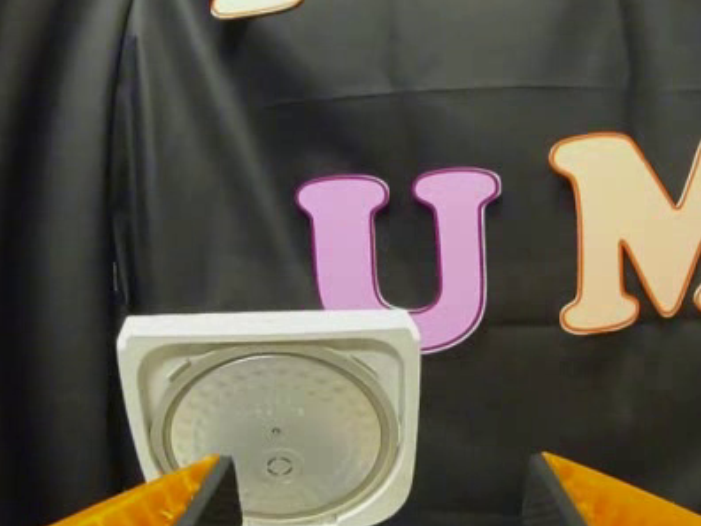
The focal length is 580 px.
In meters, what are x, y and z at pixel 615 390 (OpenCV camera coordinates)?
(0.376, 0.217, 0.737)

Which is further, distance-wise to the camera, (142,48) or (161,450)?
(142,48)

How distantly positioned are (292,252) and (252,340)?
45.3 cm

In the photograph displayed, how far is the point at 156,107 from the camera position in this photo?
86.7 cm

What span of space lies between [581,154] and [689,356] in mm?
369

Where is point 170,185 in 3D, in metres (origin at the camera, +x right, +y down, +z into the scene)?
(-0.291, -0.137, 0.873)

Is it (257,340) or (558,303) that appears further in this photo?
(558,303)

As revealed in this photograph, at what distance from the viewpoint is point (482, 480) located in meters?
0.795

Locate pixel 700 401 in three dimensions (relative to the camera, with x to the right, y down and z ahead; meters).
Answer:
(0.507, 0.246, 0.700)

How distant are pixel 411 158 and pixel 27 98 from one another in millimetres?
573

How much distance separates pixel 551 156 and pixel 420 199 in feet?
0.652

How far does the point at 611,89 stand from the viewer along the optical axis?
2.300 feet

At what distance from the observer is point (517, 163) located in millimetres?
748

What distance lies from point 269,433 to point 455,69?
619mm

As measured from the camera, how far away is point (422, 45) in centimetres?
79.4

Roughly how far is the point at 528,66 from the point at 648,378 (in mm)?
543

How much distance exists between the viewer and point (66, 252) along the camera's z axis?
769mm

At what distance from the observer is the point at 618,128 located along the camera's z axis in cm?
69.9

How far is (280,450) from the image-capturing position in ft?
1.564

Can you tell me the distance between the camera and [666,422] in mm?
716

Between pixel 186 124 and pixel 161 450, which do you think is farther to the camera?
pixel 186 124
